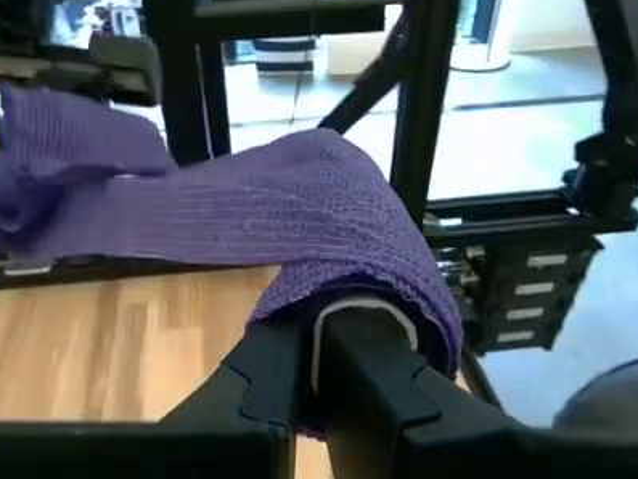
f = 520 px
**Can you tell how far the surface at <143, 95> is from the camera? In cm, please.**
28.2 cm from the camera.

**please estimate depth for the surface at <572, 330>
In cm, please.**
Around 143.3 cm.

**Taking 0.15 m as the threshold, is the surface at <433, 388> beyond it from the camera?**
no

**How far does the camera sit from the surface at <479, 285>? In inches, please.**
Roughly 25.8 in from the viewpoint.

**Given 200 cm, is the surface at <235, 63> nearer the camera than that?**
no

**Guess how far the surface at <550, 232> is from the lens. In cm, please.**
Its depth is about 61.8 cm.

